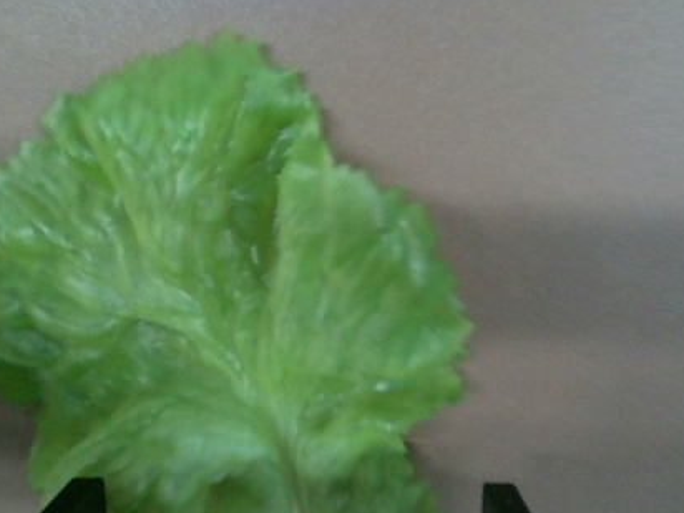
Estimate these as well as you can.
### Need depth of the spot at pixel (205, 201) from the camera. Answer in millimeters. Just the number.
142

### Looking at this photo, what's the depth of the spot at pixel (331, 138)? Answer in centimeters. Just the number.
15.4

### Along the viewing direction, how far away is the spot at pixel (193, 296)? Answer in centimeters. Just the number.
14.9

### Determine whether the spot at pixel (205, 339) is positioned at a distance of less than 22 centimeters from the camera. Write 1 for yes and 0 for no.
1

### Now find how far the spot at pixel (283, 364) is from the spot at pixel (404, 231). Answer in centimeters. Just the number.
4.2

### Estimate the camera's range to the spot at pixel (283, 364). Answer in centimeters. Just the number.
14.9

